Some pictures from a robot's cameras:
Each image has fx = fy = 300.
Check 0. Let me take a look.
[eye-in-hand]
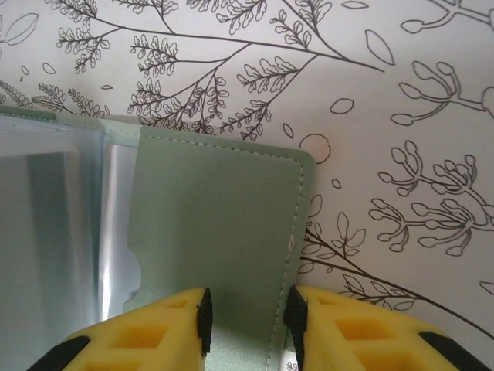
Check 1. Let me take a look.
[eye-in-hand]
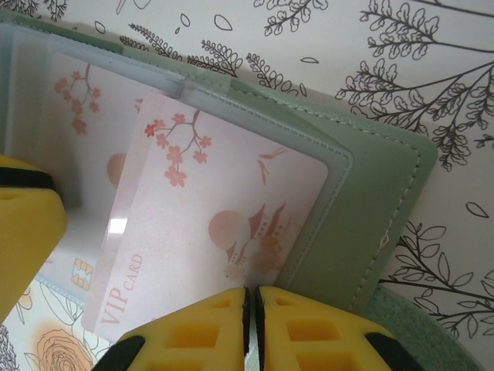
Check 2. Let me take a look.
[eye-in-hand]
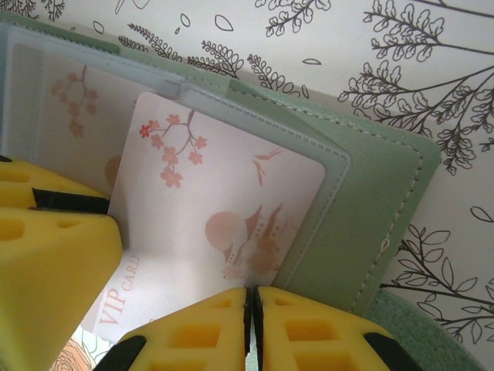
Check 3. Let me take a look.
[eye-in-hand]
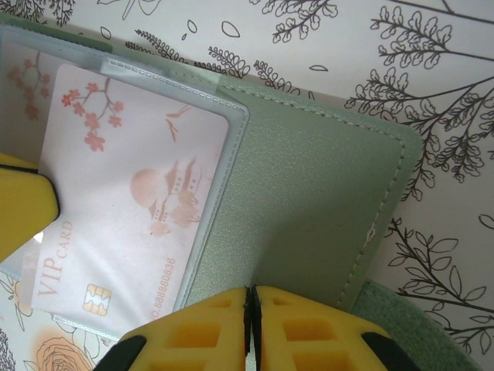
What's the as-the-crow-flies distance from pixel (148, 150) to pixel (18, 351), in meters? approximately 0.136m
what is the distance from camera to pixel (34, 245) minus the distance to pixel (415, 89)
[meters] approximately 0.031m
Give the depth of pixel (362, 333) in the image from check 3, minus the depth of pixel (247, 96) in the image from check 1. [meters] -0.026m
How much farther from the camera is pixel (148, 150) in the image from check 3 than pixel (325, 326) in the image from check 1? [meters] 0.021m
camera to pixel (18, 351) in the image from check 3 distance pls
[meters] approximately 0.147m
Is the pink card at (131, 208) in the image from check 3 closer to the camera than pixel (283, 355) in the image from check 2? no
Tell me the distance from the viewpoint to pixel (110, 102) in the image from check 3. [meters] approximately 0.091m
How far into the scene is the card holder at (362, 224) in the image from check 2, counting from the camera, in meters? approximately 0.080m
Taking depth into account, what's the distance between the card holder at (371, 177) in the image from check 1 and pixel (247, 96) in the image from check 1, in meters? approximately 0.041m
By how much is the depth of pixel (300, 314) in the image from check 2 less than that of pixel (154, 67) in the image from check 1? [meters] 0.025m
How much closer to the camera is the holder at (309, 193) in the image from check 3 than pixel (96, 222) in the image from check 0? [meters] 0.028m
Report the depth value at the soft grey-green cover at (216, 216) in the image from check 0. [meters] approximately 0.096m
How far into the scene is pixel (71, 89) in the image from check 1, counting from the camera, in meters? approximately 0.104m
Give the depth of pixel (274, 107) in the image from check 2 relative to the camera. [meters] approximately 0.082m
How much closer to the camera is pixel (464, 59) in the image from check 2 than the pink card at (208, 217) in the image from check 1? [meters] 0.020m
